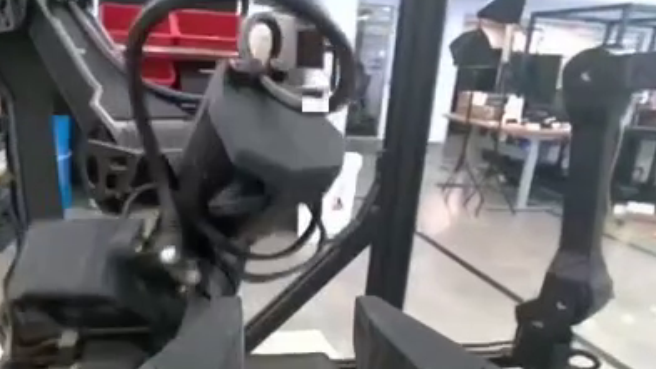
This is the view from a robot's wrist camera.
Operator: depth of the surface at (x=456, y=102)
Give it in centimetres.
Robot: 522.1
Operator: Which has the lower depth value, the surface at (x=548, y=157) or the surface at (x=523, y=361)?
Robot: surface at (x=523, y=361)
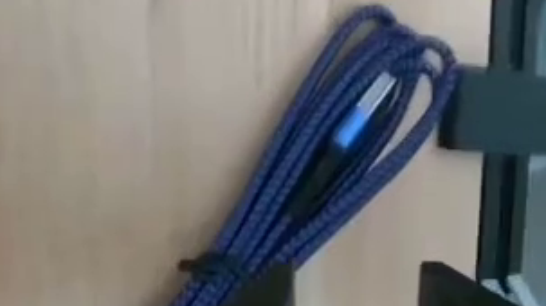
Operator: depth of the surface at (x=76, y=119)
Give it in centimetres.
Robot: 13.4
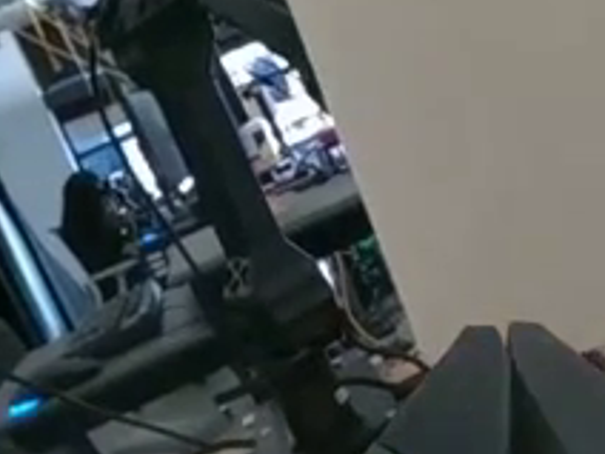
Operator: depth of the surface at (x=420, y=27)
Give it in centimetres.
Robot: 27.8
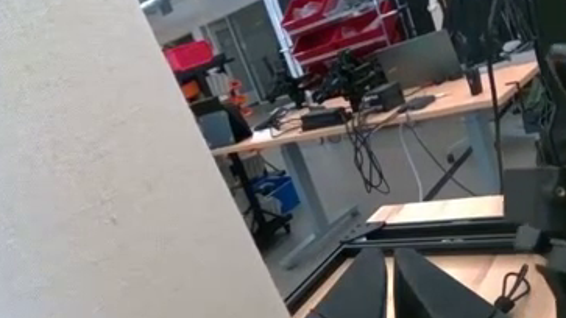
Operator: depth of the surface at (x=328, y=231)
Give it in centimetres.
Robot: 324.5
